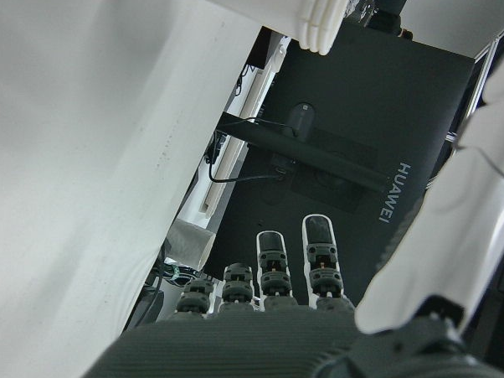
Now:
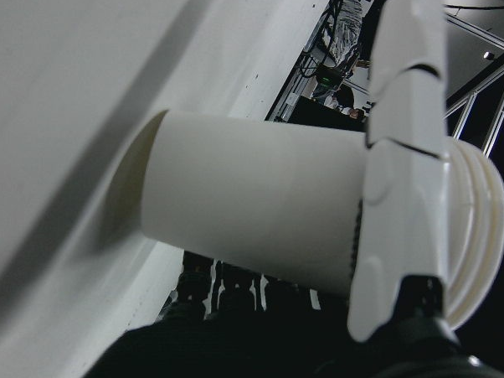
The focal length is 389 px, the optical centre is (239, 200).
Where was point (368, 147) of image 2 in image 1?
on the gripper
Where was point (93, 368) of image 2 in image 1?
on the gripper
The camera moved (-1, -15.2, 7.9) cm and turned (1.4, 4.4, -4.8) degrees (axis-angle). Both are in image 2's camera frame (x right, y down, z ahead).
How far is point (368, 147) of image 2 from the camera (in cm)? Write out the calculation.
Match in image 1: it moves with the camera, so can't triangulate
Depth by eye ~ 9.3 cm
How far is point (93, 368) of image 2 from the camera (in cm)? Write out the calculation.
Match in image 1: it moves with the camera, so can't triangulate
Depth by eye ~ 9.8 cm
